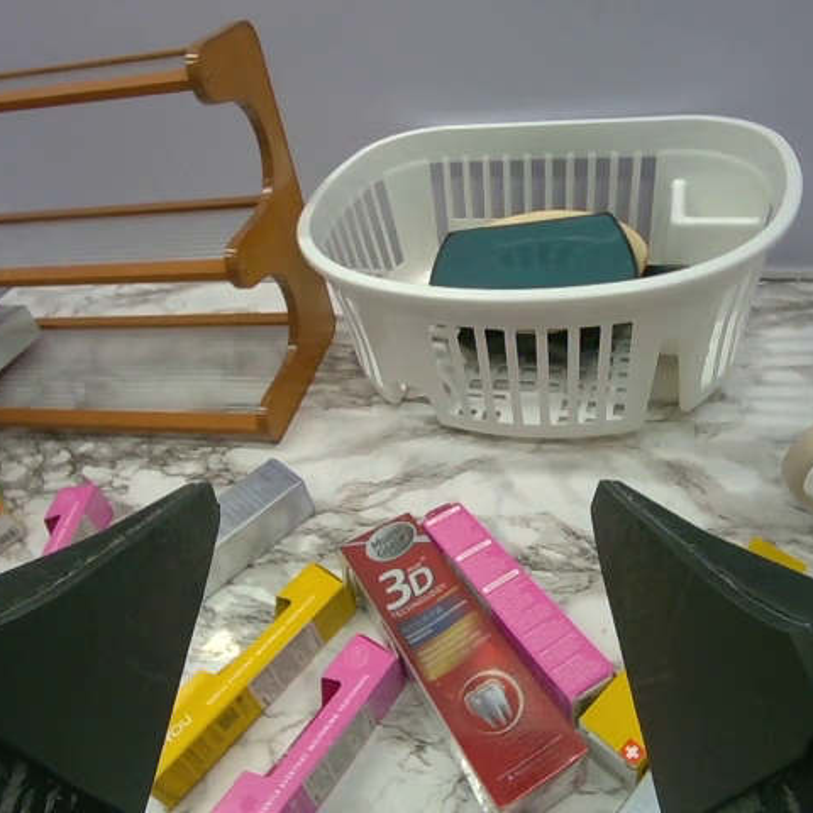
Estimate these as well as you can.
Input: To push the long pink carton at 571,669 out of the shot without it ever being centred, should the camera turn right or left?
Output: left
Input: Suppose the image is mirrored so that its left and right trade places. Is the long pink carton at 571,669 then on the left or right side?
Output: left
